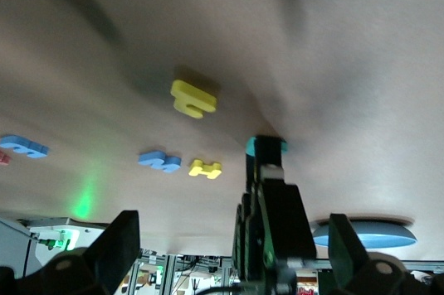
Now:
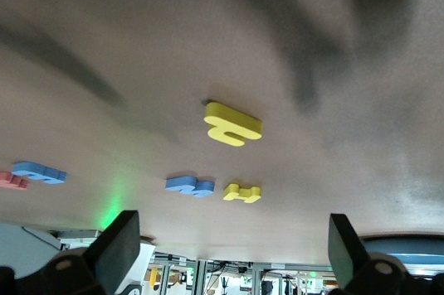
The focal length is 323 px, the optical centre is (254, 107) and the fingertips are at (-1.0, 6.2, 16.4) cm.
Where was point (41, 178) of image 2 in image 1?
[25, 151]
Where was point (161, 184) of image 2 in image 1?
[134, 159]
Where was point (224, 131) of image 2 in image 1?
[186, 103]
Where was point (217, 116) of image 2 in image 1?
[181, 90]
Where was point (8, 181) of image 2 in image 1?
out of view
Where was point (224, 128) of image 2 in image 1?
[186, 100]
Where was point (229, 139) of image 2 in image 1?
[190, 111]
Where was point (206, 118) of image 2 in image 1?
[172, 91]
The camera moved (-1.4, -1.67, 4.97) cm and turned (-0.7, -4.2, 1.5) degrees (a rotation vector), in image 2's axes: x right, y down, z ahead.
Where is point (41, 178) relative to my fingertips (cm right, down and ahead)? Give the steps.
Match in image 1: (25, 151)
Lens distortion: small
With the camera's turn undone = (25, 151) rotated by (0.7, 4.2, -1.5) degrees = (60, 150)
Shift in y = 150 - 178 = -28 px
Pixels from centre = 150 - 107 = 43 px
Depth = (focal length · move down - pixels from centre · move ahead) / shift = (323 · (-1.67) - 43 · 4.97) / (-28) = (-539.41 - 213.71) / (-28) = -753.12 / (-28) = 26.9 cm
Right of the camera ≈ -18.0 cm
Down from the camera ≈ 6.0 cm
From the fingertips = (right, down, depth) - fingertips = (-18.0, 6.0, 26.9) - (-1.0, 6.2, 16.4) = (-17.0, -0.2, 10.5) cm
Would the fingertips close on that exact spot? no
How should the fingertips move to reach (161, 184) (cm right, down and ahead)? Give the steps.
Match in image 1: (134, 159)
Lens distortion: small
With the camera's turn undone = (134, 159) rotated by (0.7, 4.2, -1.5) degrees = (162, 157)
Shift in y = 157 - 184 = -27 px
Pixels from centre = 157 - 107 = 50 px
Depth = (focal length · move down - pixels from centre · move ahead) / shift = (323 · (-1.67) - 50 · 4.97) / (-27) = (-539.41 - 248.5) / (-27) = -787.91 / (-27) = 29.2 cm
Right of the camera = (x - centre x) · depth / focal length = (161 - 254) · 29.2 / 323 = -8.4 cm
Down from the camera = (y - centre y) · depth / focal length = (184 - 107) · 29.2 / 323 = 7.0 cm
From the fingertips = (right, down, depth) - fingertips = (-8.4, 7.0, 29.2) - (-1.0, 6.2, 16.4) = (-7.4, 0.8, 12.8) cm
Would the fingertips close on that exact spot? no
